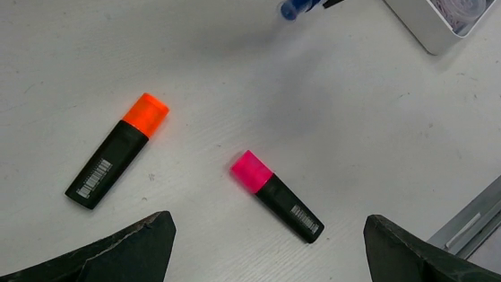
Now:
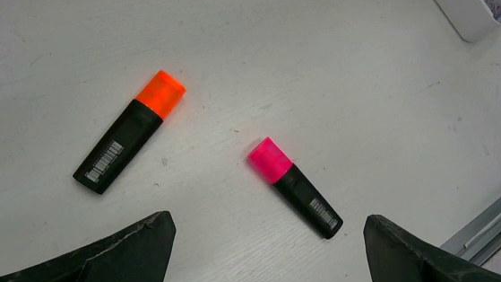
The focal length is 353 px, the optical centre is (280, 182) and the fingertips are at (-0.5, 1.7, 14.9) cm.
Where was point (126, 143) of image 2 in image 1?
[115, 161]
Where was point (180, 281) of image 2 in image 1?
out of view
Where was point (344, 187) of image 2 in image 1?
[323, 193]
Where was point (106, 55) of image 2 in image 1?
[94, 81]
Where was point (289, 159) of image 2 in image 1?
[269, 169]
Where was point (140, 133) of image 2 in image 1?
[127, 151]
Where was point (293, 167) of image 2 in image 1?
[273, 176]
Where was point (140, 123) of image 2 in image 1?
[127, 142]
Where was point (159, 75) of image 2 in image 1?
[143, 98]
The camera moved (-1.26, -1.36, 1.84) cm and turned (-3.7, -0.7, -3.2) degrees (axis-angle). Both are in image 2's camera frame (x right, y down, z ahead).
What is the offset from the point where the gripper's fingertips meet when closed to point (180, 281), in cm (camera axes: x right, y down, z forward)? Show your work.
Same point in image 1: out of view, so can't triangulate
Depth ~ 27.5 cm
Right of the camera = (x - centre x) * depth / focal length = (180 - 280) * 27.5 / 353 = -7.8 cm
Down from the camera = (y - centre y) * depth / focal length = (281 - 182) * 27.5 / 353 = 7.7 cm
Offset = (right, down, depth) - fingertips = (-7.8, 7.7, 27.5) - (-0.5, 1.7, 14.9) = (-7.3, 6.0, 12.6) cm
Would the fingertips close on that exact spot? no
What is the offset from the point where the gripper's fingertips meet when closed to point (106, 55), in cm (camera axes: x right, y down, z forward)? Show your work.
Same point in image 1: (94, 81)
Lens distortion: small
With the camera's turn undone = (94, 81) rotated by (3.7, 0.7, 3.2) degrees = (102, 46)
Shift in y = 46 - 55 = -9 px, too small to triangulate
Depth ~ 27.5 cm
Right of the camera ~ -13.7 cm
Down from the camera ~ -10.0 cm
Offset = (right, down, depth) - fingertips = (-13.7, -10.0, 27.5) - (-0.5, 1.7, 14.9) = (-13.2, -11.7, 12.6) cm
Would the fingertips close on that exact spot? no
